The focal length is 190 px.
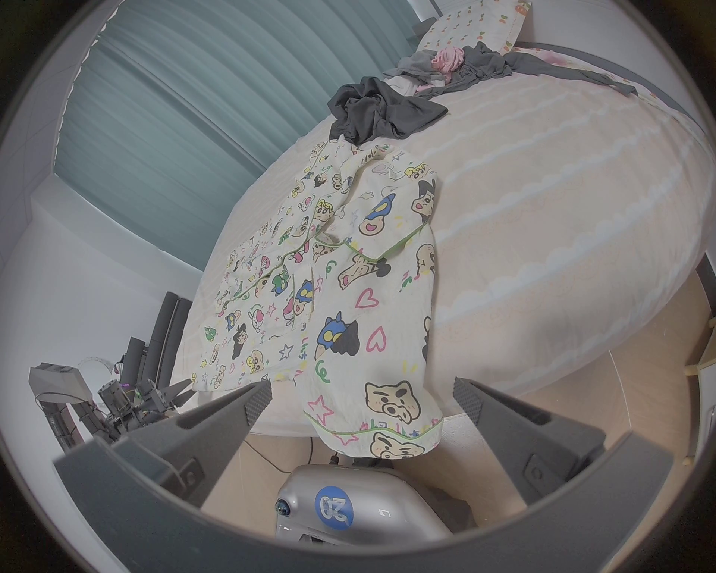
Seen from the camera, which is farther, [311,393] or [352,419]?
[311,393]

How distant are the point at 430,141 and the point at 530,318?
297 mm

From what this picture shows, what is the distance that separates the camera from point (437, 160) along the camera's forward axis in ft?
0.755

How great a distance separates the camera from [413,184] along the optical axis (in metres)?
0.194

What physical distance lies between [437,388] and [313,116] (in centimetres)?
170.1

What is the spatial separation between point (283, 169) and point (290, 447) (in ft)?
4.005

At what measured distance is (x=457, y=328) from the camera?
139mm

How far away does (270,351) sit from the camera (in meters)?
0.247

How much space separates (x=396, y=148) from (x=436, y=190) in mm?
138

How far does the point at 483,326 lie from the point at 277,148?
1.743 meters

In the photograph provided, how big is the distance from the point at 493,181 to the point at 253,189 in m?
1.360

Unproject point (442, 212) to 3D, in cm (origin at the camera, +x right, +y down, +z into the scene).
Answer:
(9.1, -8.1, 19.1)

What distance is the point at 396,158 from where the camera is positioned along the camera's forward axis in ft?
0.888

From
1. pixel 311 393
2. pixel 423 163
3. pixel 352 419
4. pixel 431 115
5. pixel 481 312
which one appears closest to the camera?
pixel 481 312

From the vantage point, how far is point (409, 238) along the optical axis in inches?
7.61

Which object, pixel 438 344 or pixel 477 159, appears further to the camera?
pixel 477 159

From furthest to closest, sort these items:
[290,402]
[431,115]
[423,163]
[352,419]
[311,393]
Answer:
[431,115] > [423,163] > [290,402] > [311,393] > [352,419]

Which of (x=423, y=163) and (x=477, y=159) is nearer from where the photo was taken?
(x=477, y=159)

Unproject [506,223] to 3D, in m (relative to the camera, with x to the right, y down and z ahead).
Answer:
(0.136, -0.058, 0.144)

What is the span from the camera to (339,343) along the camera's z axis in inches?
7.22

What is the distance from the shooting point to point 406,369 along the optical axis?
145 millimetres

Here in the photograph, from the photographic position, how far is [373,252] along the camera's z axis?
0.194m

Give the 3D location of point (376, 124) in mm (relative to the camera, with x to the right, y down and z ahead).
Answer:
(38, -333, 321)
